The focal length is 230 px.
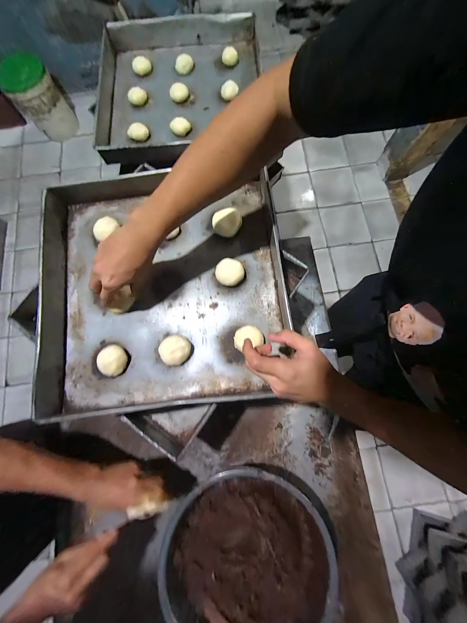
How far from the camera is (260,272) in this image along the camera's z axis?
1.577ft

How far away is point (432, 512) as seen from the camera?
125.1 cm

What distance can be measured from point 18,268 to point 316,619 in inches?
96.85

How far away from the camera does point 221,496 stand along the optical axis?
536mm

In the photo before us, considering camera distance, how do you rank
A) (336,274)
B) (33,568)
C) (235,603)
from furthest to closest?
(336,274) → (33,568) → (235,603)

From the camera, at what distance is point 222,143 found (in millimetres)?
280

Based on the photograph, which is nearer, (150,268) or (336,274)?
(150,268)

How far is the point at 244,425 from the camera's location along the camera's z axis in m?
0.652

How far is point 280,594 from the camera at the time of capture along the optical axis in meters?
0.465

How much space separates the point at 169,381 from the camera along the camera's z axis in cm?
45.1

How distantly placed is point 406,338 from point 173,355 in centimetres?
36.8

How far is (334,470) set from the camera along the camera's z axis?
61.6cm

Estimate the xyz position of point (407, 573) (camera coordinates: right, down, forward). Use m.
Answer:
(0.846, 1.272, 1.138)

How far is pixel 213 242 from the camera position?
496 millimetres

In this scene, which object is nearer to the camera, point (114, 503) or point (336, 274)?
point (114, 503)

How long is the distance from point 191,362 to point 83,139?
8.438ft

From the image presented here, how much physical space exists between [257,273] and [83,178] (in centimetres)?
237.4

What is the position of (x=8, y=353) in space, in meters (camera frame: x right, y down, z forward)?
(-1.513, 0.275, 1.585)

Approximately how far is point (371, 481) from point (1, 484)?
167.2 centimetres

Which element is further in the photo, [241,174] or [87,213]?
[87,213]

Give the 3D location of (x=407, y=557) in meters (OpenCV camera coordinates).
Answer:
(0.872, 1.224, 1.167)

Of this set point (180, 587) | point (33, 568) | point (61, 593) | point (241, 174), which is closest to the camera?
point (241, 174)

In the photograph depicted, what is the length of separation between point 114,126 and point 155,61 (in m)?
0.304
